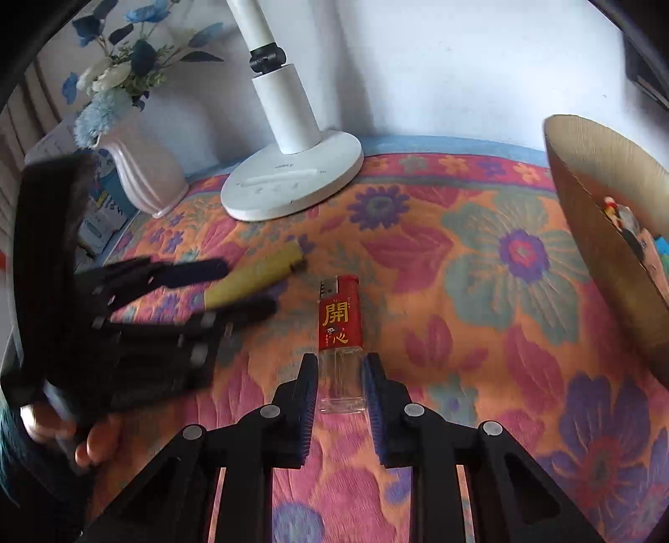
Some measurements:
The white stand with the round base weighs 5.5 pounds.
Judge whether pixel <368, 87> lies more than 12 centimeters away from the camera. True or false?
True
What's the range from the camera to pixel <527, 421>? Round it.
9 centimeters
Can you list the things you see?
I see a lighter, a yellowish stick-shaped object, a vase of flowers, a white stand with a round base, a brown container with small items in it, a floral tablecloth, black gripper parts and some fingertips.
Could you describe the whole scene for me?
A table covered with a bright orange, pink and purple floral cloth stands against a pale wall. A red-labelled clear lighter lies between two black gripper jaws, with a yellowish stick-shaped object and another black gripper device held by a hand to the left. Behind them are a vase of blue and white flowers and a white stand with a round base, and a brown container sits on the right.
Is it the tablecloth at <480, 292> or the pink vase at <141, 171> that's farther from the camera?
The pink vase
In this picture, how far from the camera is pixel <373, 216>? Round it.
18 centimeters
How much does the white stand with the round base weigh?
5.5 pounds.
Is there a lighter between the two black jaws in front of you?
Yes, a lighter is lying between the jaws.
